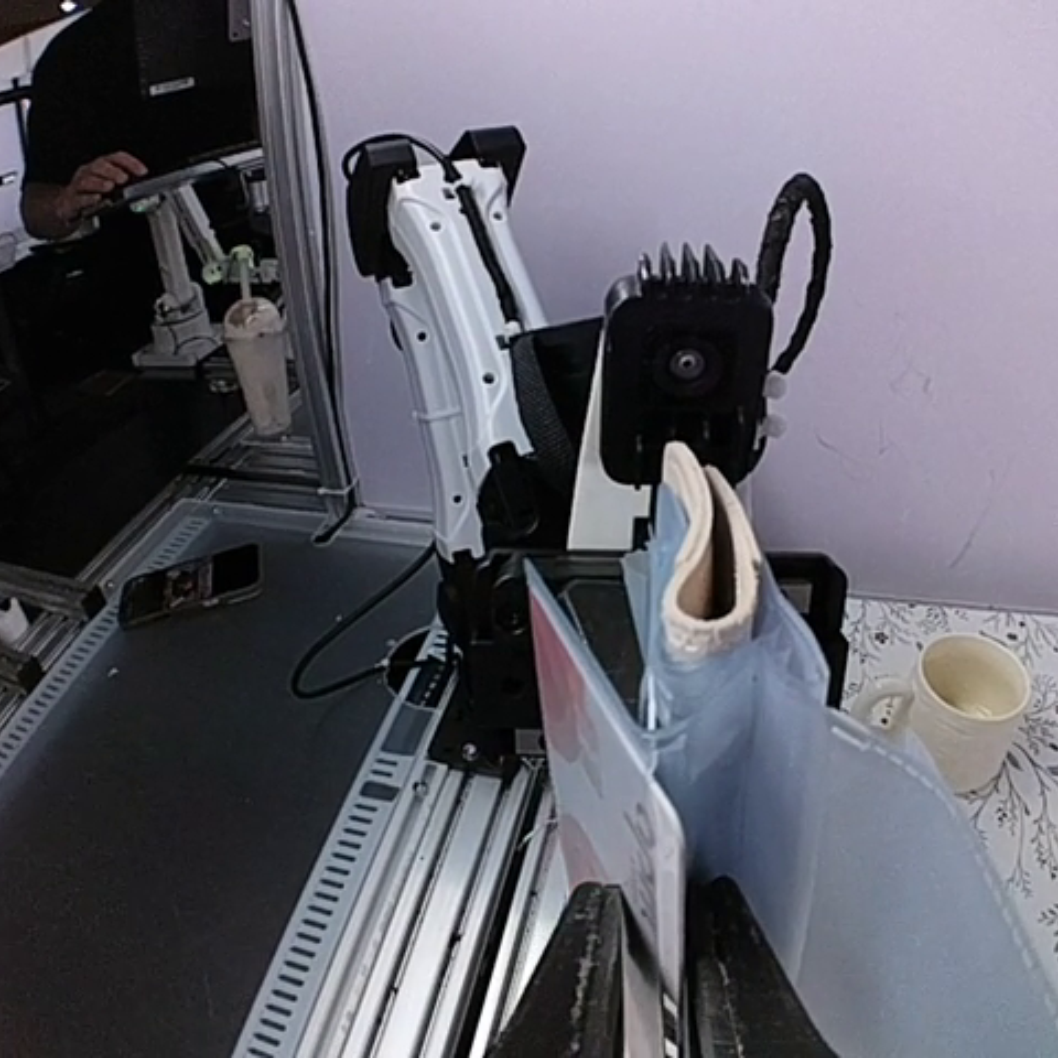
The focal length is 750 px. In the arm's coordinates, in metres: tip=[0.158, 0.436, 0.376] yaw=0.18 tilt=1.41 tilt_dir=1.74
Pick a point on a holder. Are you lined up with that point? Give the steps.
Holder: pixel (706, 552)
Going straight down, the gripper lands: below the image
Gap right in the image ≈ 0.006 m
Gap up in the image ≈ 0.035 m
Image right, in the arm's axes = (cos(yaw), sin(yaw)) = (cos(0.18), sin(0.18)) = (0.984, 0.179)
Image up, in the arm's axes = (-sin(yaw), cos(yaw)) = (-0.179, 0.984)
Move = gap right × image right + gap up × image up = 0.006 × (0.984, 0.179) + 0.035 × (-0.179, 0.984) = (0.000, 0.036) m
Target = tip + move = (0.158, 0.436) + (0.000, 0.036) = (0.158, 0.472) m
Length of the move = √(0.000² + 0.036²) = 0.036 m
Lined up (within 0.02 m)? 0.036 ≥ 0.02, so no
